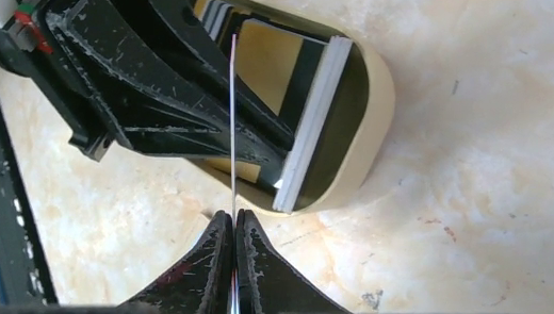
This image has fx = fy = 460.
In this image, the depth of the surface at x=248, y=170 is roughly 263 millimetres.
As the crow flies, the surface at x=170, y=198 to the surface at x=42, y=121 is 182 millimetres.
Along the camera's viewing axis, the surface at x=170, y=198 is 330 millimetres out.
